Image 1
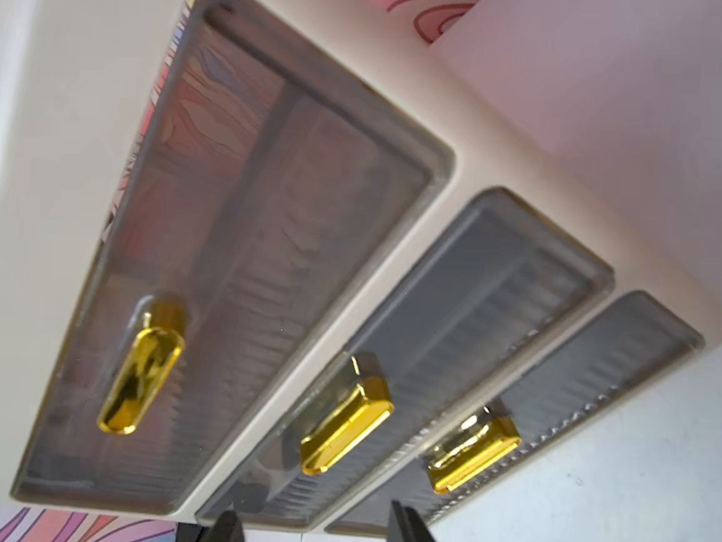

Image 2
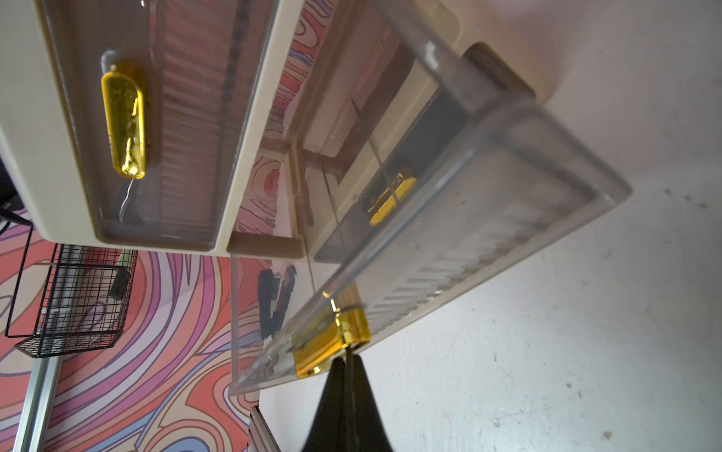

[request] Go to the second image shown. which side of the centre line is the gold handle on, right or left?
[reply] left
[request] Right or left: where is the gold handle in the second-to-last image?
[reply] left
